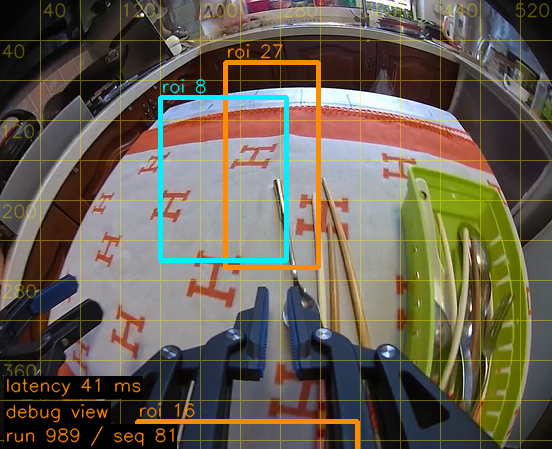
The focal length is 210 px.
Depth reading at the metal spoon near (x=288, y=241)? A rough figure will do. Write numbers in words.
Seventeen centimetres.
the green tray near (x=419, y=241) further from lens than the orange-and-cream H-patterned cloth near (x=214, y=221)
No.
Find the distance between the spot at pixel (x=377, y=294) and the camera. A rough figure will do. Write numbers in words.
Fourteen centimetres.
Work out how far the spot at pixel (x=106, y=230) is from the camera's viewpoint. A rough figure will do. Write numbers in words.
Twenty-three centimetres.
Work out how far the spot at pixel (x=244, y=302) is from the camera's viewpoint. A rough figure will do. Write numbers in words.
Sixteen centimetres.
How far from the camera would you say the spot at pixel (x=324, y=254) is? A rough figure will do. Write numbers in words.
Seventeen centimetres.
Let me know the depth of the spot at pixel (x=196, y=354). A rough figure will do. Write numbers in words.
Seven centimetres.
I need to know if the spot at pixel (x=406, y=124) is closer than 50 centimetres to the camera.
Yes.
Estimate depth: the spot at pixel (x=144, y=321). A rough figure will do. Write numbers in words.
Sixteen centimetres.
